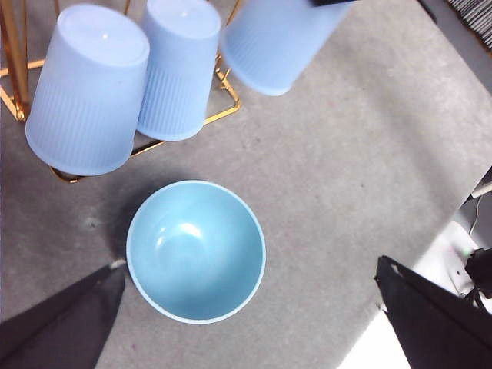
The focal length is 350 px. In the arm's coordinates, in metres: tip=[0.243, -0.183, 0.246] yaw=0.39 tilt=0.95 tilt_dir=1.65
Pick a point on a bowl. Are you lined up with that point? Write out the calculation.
Bowl: at (195, 250)
Going straight down, the gripper lands at: (153, 340)
Error right in the picture: about 0.027 m
Error up in the picture: about 0.081 m
Picture right, in the arm's axes = (cos(yaw), sin(yaw)) = (cos(0.39), sin(0.39)) = (0.925, 0.380)
Picture up, in the arm's axes = (-sin(yaw), cos(yaw)) = (-0.380, 0.925)
Move = error right * picture right + error up * picture up = 0.027 * (0.925, 0.380) + 0.081 * (-0.380, 0.925) = (-0.006, 0.085) m
Target = tip + move = (0.243, -0.183) + (-0.006, 0.085) = (0.237, -0.098) m
Distance to move = sqrt((-0.006)^2 + 0.085^2) = 0.085 m
Lined up (within 0.02 m)? 0.085 >= 0.02, so no
